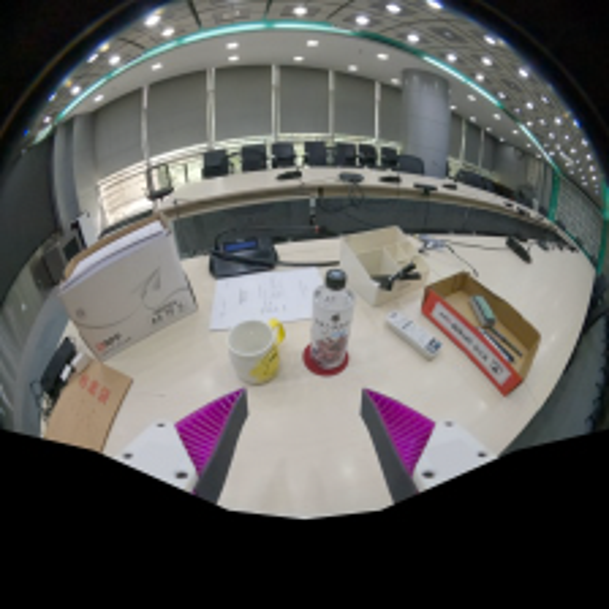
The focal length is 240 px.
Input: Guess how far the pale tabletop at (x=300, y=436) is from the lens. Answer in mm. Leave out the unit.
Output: 338
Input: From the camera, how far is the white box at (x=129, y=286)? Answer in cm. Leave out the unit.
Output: 40
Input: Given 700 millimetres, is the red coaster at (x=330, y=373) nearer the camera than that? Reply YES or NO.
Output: YES
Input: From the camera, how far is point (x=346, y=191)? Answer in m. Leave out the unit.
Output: 1.76
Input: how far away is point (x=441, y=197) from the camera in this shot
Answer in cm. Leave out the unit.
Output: 190
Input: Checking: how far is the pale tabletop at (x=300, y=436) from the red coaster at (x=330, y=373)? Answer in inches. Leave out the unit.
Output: 5
